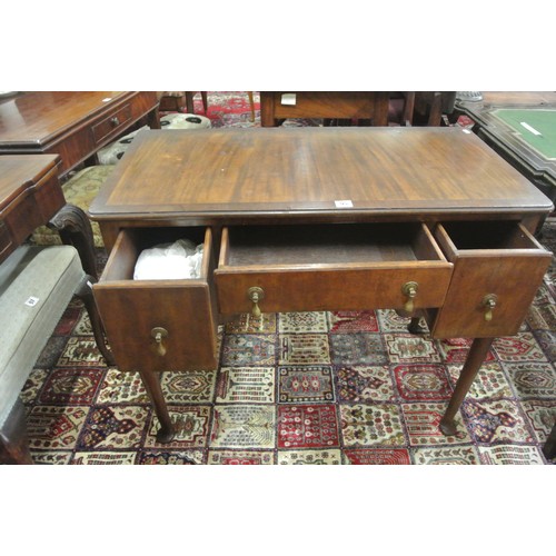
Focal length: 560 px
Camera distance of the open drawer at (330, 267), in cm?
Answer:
108.6 cm
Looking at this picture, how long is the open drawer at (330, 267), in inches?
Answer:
18.7 in
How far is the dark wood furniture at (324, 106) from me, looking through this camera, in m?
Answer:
1.942 m
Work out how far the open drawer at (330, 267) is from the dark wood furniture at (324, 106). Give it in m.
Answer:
1.033 m
